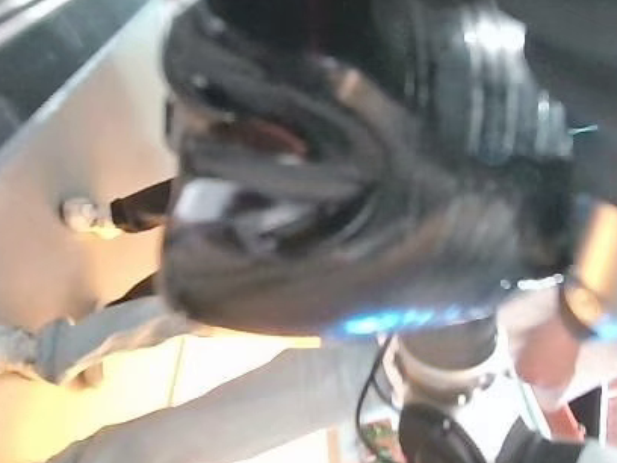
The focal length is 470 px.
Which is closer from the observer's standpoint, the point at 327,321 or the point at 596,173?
the point at 596,173

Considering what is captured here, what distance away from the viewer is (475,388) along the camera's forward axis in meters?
0.315

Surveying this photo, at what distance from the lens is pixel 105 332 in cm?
113.1

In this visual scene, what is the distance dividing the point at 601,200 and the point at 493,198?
0.82 inches

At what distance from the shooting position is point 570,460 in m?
0.297

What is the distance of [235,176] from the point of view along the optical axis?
0.313ft

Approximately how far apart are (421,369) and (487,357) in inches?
1.73

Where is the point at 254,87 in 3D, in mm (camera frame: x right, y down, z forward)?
(-10, -27, 89)

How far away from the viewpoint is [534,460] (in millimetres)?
306

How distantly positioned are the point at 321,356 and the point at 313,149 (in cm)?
81.4

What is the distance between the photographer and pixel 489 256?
0.104 metres

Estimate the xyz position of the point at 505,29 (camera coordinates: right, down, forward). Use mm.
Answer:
(35, -36, 80)

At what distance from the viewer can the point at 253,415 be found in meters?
0.887

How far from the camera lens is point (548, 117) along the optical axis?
0.284 feet

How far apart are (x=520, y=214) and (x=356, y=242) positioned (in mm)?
36

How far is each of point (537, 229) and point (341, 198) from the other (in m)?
0.044

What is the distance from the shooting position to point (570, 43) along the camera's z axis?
61mm

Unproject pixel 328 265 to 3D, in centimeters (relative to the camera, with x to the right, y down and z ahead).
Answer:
(0.4, 0.7, 9.8)

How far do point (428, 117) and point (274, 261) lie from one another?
42 mm
